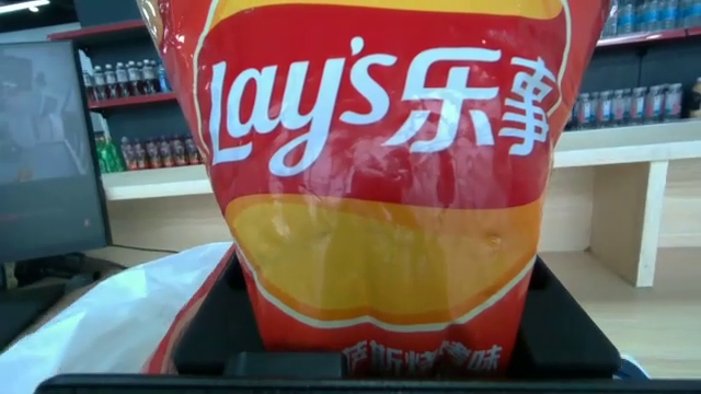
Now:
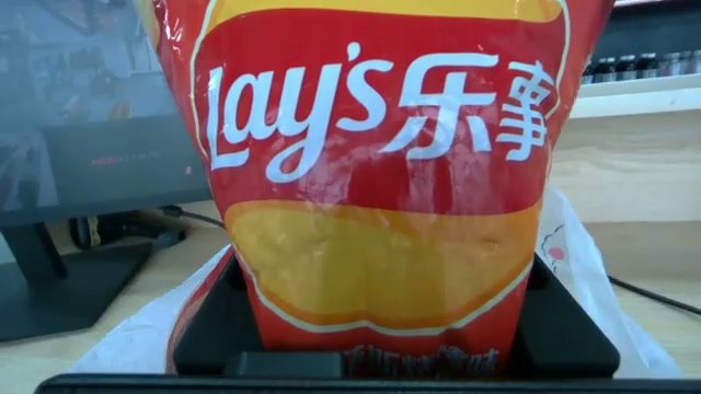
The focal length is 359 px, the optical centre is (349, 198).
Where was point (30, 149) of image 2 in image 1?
out of view
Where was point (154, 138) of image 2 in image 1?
[56, 197]
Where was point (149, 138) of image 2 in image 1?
[51, 197]
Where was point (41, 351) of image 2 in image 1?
out of view
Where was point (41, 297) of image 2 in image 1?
out of view
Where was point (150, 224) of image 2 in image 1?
[65, 267]
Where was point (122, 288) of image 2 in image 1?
[25, 327]
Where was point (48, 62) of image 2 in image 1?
out of view
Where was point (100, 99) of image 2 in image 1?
[6, 164]
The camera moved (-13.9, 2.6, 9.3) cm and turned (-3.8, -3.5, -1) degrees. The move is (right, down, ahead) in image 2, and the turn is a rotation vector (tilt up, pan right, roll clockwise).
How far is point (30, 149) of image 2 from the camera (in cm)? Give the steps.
Same point in image 1: out of view, so can't triangulate
Estimated depth ≈ 38.4 cm
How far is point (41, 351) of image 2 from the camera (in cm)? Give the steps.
Same point in image 1: out of view, so can't triangulate
Estimated depth ≈ 34.7 cm
